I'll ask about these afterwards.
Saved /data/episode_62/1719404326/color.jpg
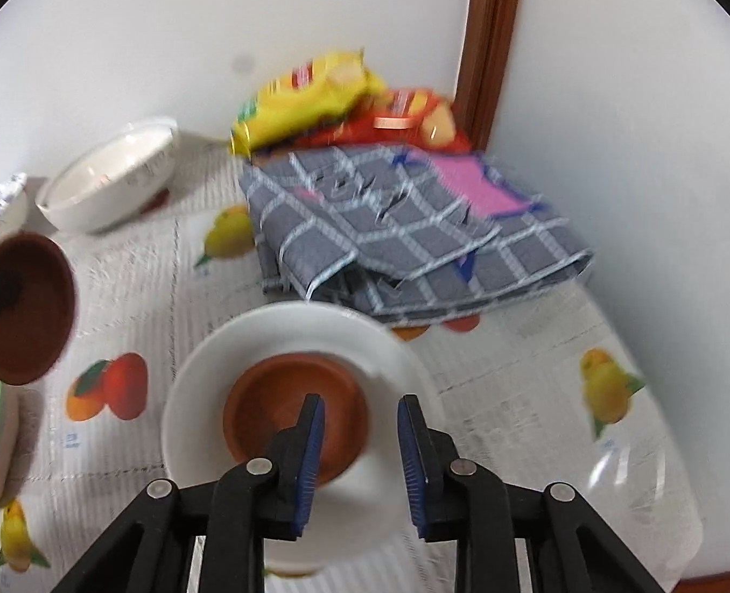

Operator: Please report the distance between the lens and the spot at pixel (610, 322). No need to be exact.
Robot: From the viewpoint of this photo, the spot at pixel (610, 322) is 14 inches away.
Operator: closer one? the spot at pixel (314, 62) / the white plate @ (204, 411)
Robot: Between the spot at pixel (314, 62) and the white plate @ (204, 411), the one closer to the camera is the white plate @ (204, 411).
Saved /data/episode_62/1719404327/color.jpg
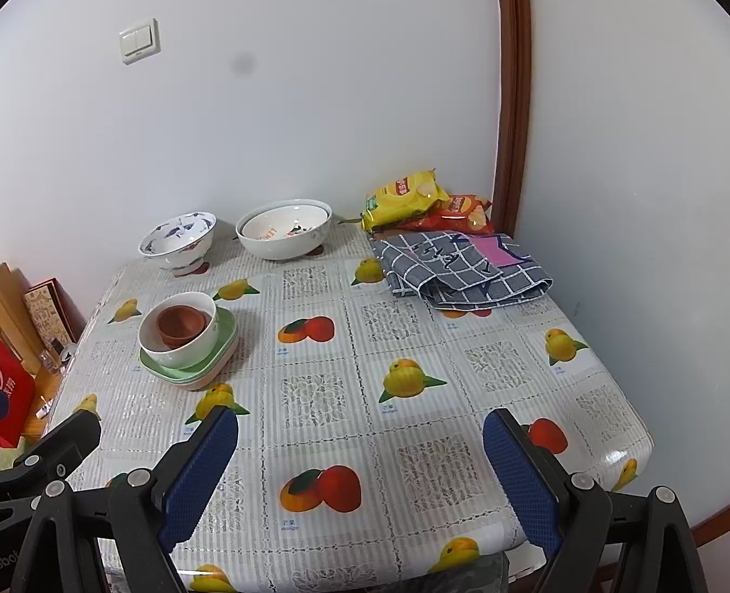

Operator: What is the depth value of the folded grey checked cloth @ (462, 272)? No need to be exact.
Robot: Measured from the camera, the folded grey checked cloth @ (462, 272) is 21 inches away.
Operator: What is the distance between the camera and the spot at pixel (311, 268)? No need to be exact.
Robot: The estimated depth of the spot at pixel (311, 268) from the camera is 23 inches.
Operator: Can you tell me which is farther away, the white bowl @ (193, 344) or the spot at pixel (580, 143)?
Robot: Of the two, the white bowl @ (193, 344) and the spot at pixel (580, 143), the farther is the spot at pixel (580, 143).
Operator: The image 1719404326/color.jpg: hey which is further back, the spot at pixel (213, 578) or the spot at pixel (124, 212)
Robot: Ranking the spot at pixel (213, 578) and the spot at pixel (124, 212) by depth, the farther comes out as the spot at pixel (124, 212).
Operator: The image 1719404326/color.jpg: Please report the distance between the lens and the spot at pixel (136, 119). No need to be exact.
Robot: The spot at pixel (136, 119) lies at roughly 13 inches from the camera.
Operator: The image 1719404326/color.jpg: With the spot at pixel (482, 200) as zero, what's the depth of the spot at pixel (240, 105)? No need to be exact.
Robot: The distance from the camera to the spot at pixel (240, 105) exceeds that to the spot at pixel (482, 200) by 5 inches.
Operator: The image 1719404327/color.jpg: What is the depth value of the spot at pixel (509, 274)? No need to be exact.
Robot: In camera coordinates, the spot at pixel (509, 274) has a depth of 21 inches.
